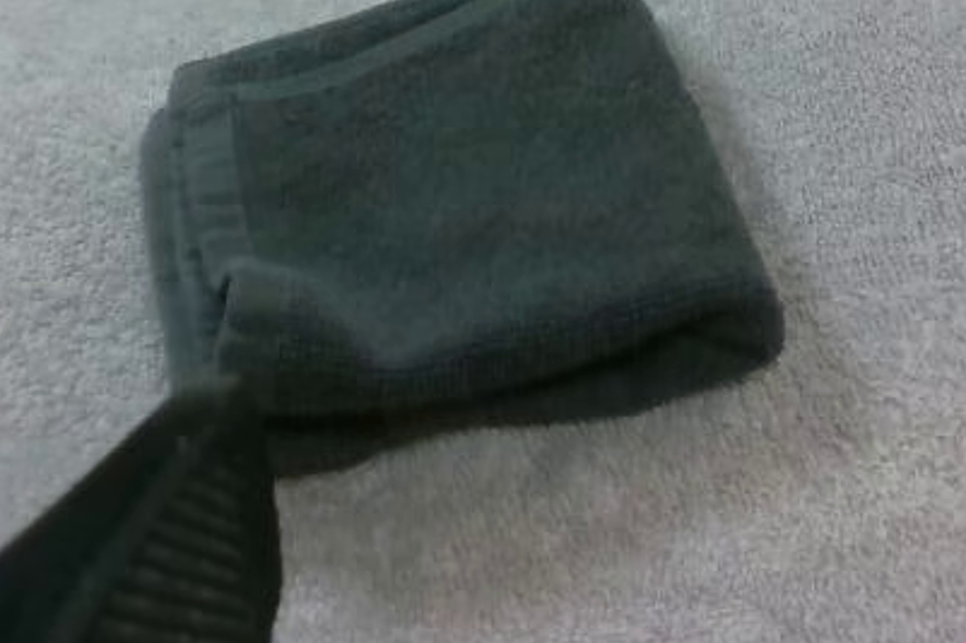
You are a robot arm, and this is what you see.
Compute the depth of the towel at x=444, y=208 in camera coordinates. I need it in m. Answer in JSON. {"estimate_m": 0.395}
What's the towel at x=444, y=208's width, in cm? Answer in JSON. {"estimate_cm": 15.5}
